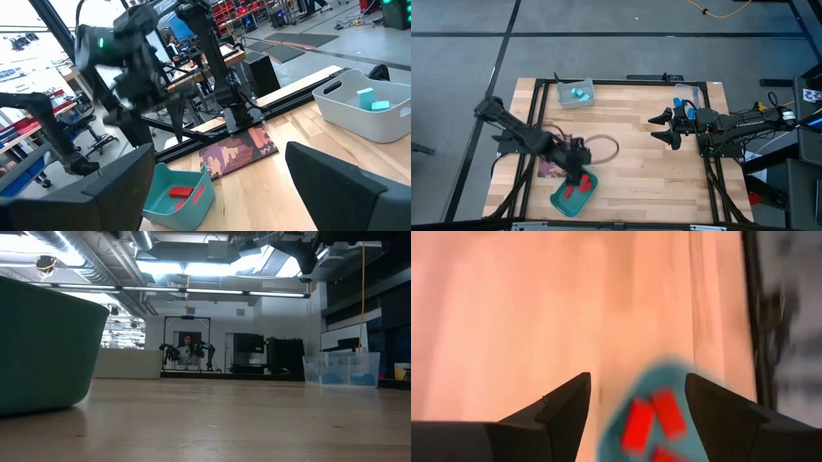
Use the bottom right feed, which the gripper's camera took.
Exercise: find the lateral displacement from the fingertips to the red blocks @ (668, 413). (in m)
Something like 0.061 meters right.
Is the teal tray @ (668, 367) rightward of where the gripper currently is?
yes
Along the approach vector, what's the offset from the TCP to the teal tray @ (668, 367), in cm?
Looks like 18.6 centimeters.
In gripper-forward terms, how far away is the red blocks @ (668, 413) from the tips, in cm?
It's 15.2 centimeters.
